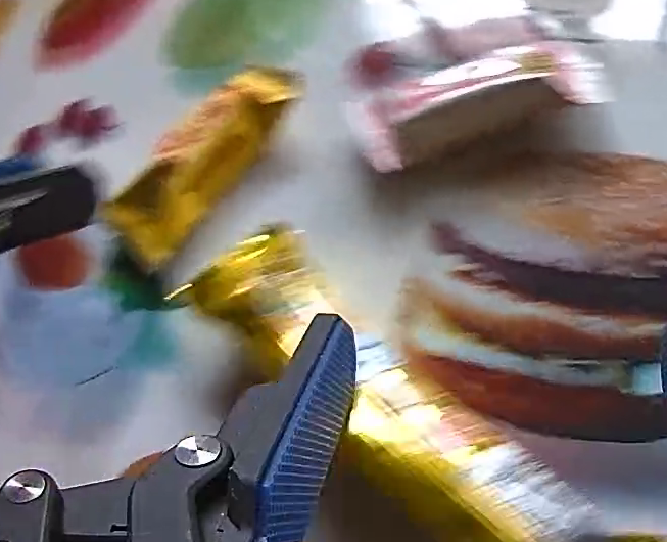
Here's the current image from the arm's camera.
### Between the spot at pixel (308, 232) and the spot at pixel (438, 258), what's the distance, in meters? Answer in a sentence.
The distance of the spot at pixel (308, 232) from the spot at pixel (438, 258) is about 0.041 meters.

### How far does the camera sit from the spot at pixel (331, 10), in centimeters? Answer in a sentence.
The spot at pixel (331, 10) appears at a camera distance of 23.8 centimeters.

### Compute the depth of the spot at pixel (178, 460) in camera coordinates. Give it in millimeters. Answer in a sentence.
In camera coordinates, the spot at pixel (178, 460) has a depth of 84 millimeters.

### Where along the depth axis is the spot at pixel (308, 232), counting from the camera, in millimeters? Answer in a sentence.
The range from the camera to the spot at pixel (308, 232) is 186 millimeters.

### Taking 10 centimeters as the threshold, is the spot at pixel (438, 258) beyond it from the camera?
yes

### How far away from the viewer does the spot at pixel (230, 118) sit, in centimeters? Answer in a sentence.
Seen from the camera, the spot at pixel (230, 118) lies at a depth of 19.7 centimeters.

